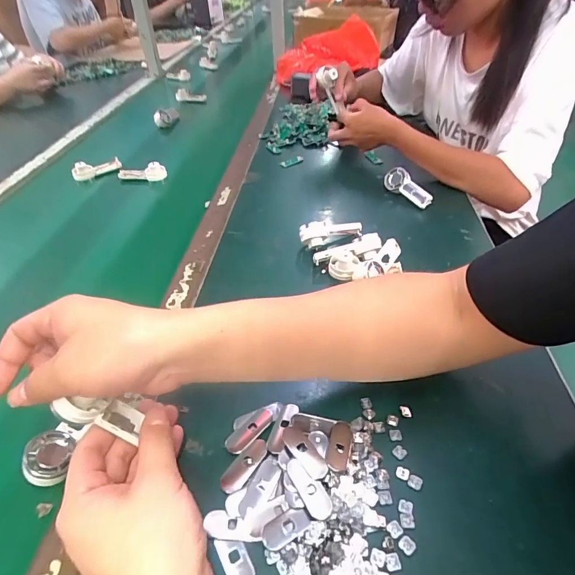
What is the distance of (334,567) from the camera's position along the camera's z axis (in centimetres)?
27.6

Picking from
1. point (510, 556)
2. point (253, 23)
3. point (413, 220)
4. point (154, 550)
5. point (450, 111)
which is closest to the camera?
point (154, 550)

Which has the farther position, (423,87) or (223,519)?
(423,87)

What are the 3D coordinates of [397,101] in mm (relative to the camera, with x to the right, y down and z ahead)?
(267, -452, 959)

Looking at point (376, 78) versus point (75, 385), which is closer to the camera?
point (75, 385)

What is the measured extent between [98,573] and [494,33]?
926 millimetres

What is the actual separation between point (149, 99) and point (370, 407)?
39.66 inches

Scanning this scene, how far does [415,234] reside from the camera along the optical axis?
596mm

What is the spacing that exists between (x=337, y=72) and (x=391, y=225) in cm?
33.6

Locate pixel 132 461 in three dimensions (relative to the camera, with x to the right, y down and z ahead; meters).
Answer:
(-0.120, 0.135, 0.307)

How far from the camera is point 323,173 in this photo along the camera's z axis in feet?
2.611

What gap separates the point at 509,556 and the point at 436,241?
411mm

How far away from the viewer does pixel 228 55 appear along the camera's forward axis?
1.538m

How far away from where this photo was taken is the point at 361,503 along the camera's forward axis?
1.013ft

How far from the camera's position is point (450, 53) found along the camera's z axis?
835 millimetres

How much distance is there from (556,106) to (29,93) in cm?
117.7

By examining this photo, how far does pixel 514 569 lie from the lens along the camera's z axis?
10.87 inches

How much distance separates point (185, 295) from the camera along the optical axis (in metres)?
0.493

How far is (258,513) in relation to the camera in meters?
0.304

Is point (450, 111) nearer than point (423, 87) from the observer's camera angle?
Yes

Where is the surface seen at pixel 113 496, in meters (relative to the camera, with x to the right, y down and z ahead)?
(-0.109, 0.131, 0.248)

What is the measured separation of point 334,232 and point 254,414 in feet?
0.964

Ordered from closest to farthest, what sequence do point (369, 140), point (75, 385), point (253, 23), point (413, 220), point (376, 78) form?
1. point (75, 385)
2. point (413, 220)
3. point (369, 140)
4. point (376, 78)
5. point (253, 23)
